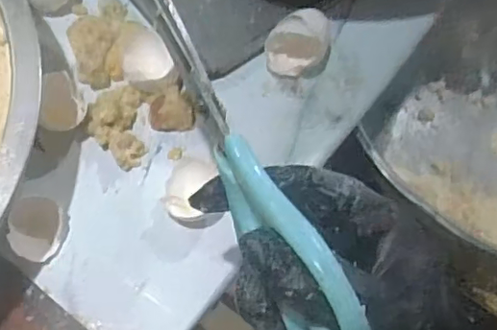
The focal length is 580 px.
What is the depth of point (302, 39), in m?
0.408
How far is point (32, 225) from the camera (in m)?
0.371
